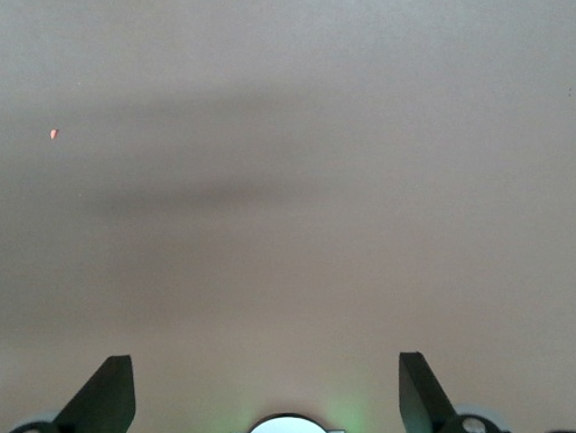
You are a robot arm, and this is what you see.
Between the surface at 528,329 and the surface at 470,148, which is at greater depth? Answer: the surface at 528,329
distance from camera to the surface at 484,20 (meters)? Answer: approximately 0.515 meters
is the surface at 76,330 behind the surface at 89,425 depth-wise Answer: yes
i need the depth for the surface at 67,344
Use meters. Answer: approximately 0.709 meters
